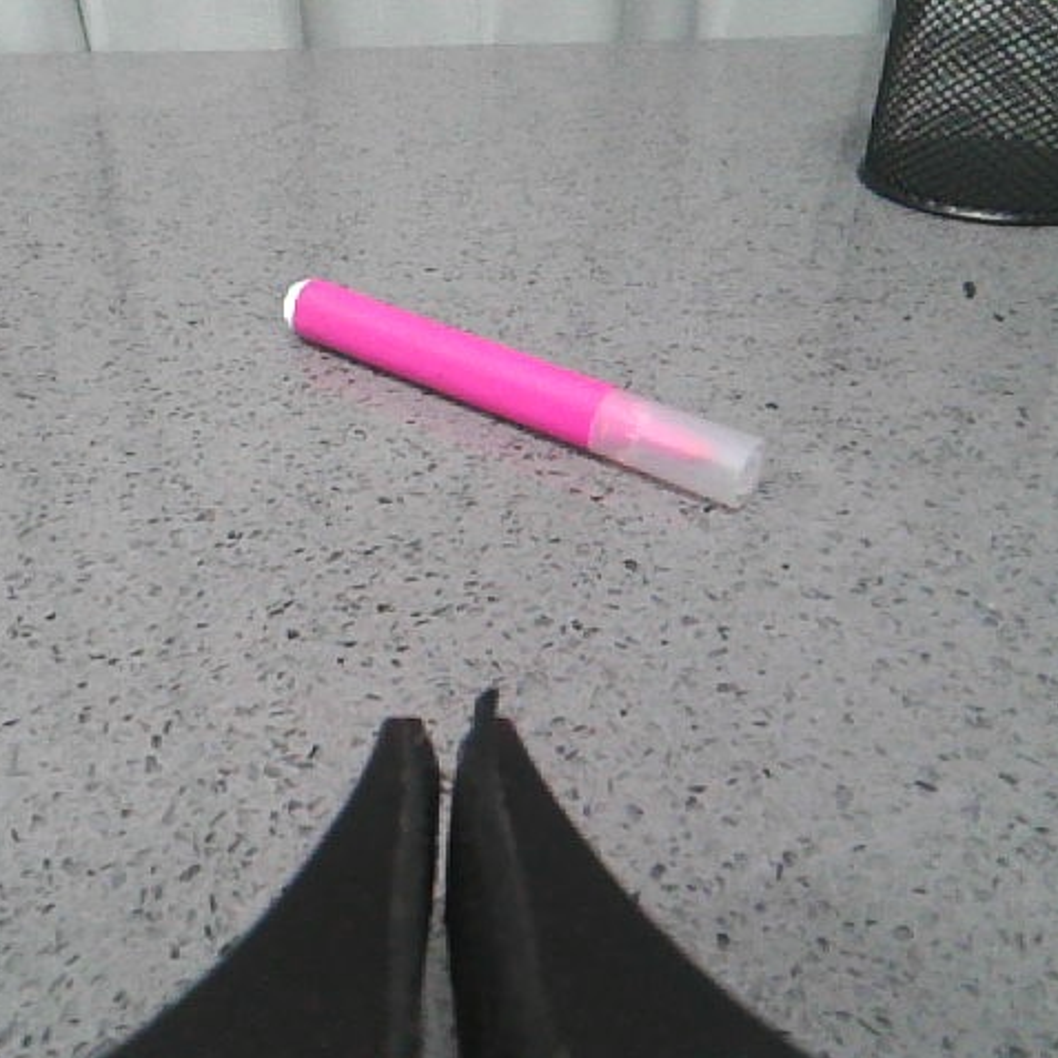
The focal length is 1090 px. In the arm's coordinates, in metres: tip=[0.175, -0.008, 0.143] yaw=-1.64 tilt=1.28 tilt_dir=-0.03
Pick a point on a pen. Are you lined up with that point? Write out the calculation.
Pen: pixel (635, 431)
Spot straight below the gripper: (464, 1006)
Error right in the picture ~ 0.039 m
Error up in the picture ~ 0.123 m
Picture right, in the arm's axes = (cos(yaw), sin(yaw)) = (cos(-1.64), sin(-1.64)) = (-0.069, -0.998)
Picture up, in the arm's axes = (-sin(yaw), cos(yaw)) = (0.998, -0.069)
Move = error right * picture right + error up * picture up = 0.039 * (-0.069, -0.998) + 0.123 * (0.998, -0.069) = (0.120, -0.047) m
New position = tip + move = (0.175, -0.008) + (0.120, -0.047) = (0.295, -0.055) m
Distance to move = sqrt(0.120**2 + (-0.047)**2) = 0.129 m
Lined up (within 0.02 m)? 0.129 >= 0.02, so no
